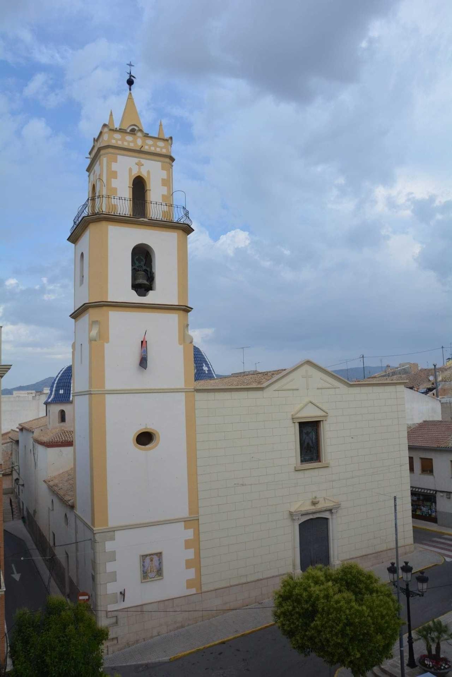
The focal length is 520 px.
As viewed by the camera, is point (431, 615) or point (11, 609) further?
point (11, 609)

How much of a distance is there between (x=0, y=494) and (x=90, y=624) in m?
4.77

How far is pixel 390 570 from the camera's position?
50.8ft

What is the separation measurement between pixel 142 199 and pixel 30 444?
2187cm

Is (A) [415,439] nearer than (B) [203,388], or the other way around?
(B) [203,388]

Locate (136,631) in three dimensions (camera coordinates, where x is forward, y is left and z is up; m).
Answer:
(17.17, 2.95, -9.66)

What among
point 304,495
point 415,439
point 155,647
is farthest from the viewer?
point 415,439

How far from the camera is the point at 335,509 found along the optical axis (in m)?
21.4

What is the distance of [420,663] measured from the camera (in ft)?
50.0

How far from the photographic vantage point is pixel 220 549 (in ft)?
62.3

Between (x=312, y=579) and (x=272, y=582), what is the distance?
7.01 m

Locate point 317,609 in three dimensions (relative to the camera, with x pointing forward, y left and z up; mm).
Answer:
(12844, -2264, -6677)

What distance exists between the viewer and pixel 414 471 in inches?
1257

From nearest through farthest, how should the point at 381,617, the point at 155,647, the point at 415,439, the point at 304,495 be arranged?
the point at 381,617, the point at 155,647, the point at 304,495, the point at 415,439

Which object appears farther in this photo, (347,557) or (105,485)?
(347,557)

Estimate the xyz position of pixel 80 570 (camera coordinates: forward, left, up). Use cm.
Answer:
(1891, 528, -840)

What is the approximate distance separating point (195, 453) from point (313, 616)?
7.36 m

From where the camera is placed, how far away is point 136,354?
61.0ft

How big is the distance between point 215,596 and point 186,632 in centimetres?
155

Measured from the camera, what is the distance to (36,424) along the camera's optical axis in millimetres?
37094

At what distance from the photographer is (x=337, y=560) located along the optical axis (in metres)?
21.4

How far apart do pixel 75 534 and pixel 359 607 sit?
11698 mm

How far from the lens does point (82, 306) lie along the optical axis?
19.0m
